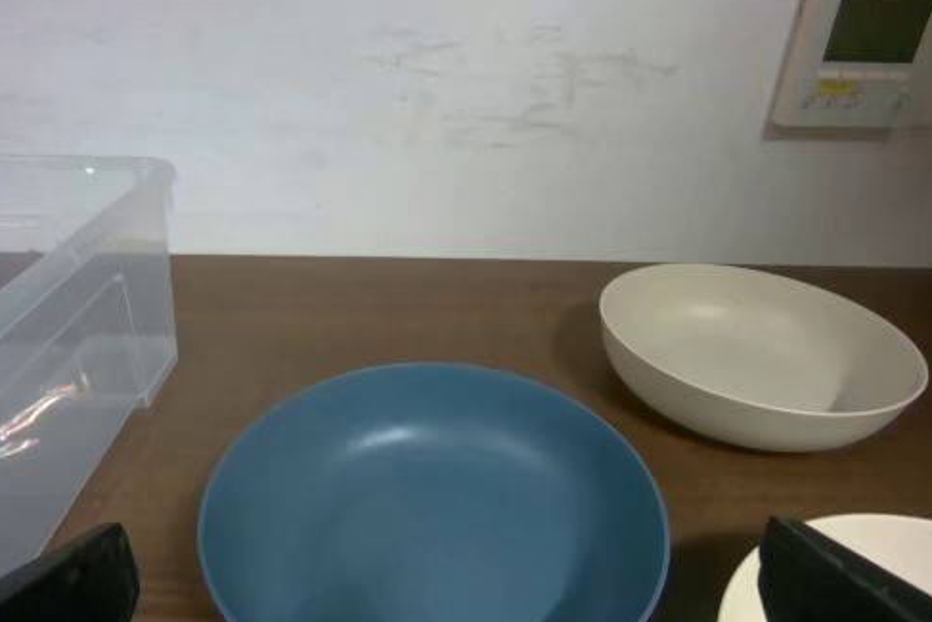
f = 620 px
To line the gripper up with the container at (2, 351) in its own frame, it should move 17.4 cm to the left and 4.0 cm down.
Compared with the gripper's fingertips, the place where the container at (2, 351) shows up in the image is higher.
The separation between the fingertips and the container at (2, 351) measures 23.3 cm.
